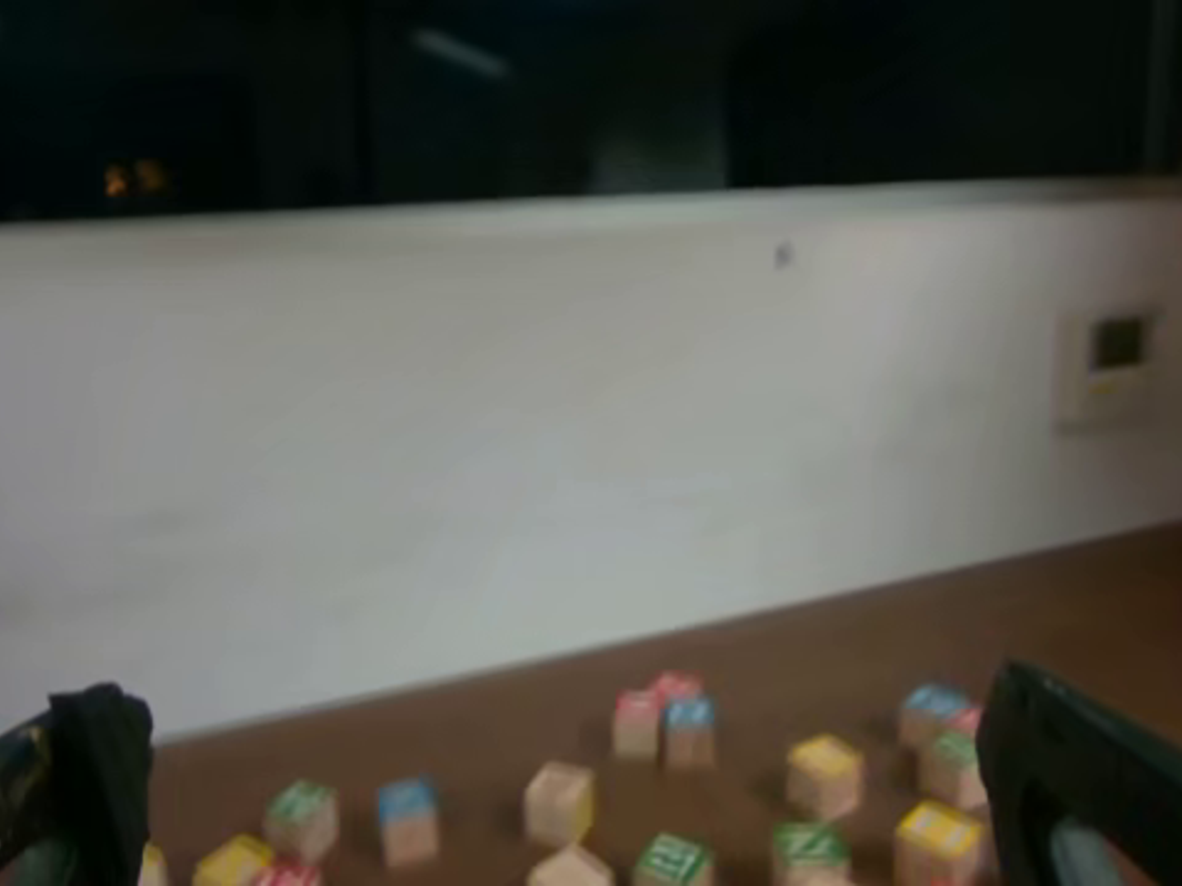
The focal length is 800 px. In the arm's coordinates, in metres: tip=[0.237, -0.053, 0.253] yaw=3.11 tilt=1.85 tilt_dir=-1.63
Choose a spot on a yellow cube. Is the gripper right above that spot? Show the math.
Yellow cube: at (249, 852)
Where the gripper would land: below the image
Gap right in the image ≈ -0.170 m
Gap up in the image ≈ 0.302 m
Image right, in the arm's axes = (cos(yaw), sin(yaw)) = (cos(3.11), sin(3.11)) = (-1.000, 0.032)
Image up, in the arm's axes = (-sin(yaw), cos(yaw)) = (-0.032, -1.000)
Move = gap right × image right + gap up × image up = -0.170 × (-1.000, 0.032) + 0.302 × (-0.032, -1.000) = (0.160, -0.307) m
Target = tip + move = (0.237, -0.053) + (0.160, -0.307) = (0.397, -0.360) m
Distance to move = √(0.160² + (-0.307)²) = 0.346 m
Lined up (within 0.02 m)? 0.346 ≥ 0.02, so no
